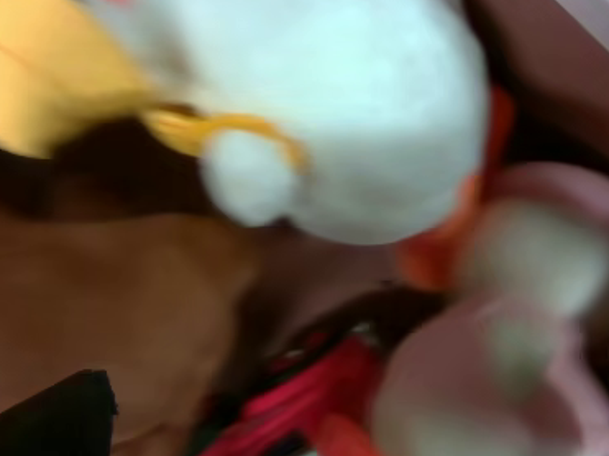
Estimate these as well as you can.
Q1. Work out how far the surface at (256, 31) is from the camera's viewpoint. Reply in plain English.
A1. Measured from the camera, the surface at (256, 31) is 11.4 centimeters away.

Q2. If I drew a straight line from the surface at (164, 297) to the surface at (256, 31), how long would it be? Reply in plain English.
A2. The surface at (164, 297) and the surface at (256, 31) sit about 6.6 centimeters from each other.

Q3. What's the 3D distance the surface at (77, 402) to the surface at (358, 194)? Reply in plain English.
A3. The Euclidean distance from the surface at (77, 402) to the surface at (358, 194) measures 7.0 centimeters.

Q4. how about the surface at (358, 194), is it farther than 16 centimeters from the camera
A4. No

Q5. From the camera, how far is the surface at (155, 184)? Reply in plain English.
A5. The depth at the surface at (155, 184) is 18.4 centimeters.

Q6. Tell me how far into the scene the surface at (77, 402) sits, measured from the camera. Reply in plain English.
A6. The surface at (77, 402) is at a depth of 9.1 centimeters.

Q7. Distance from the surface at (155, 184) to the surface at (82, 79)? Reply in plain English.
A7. Taking depth into account, the surface at (82, 79) and the surface at (155, 184) are 7.0 centimeters apart.

